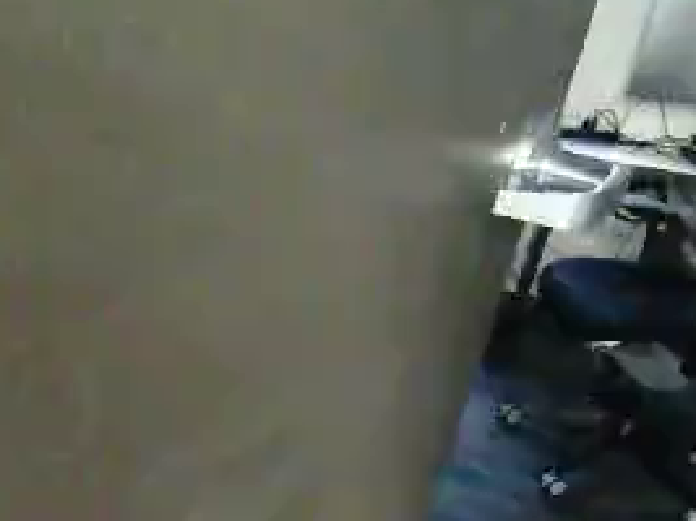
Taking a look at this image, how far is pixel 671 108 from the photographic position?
270.1 cm

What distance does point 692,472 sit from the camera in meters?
1.967

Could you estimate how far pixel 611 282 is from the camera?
72.08 inches

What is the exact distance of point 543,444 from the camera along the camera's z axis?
6.500 feet

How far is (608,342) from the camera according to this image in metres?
1.724

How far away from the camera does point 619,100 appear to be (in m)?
2.764

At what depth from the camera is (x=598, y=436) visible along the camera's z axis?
6.201 feet

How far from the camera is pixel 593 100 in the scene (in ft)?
9.153

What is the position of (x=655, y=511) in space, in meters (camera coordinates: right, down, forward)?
(0.842, 0.687, 1.737)

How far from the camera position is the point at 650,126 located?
274.3 cm
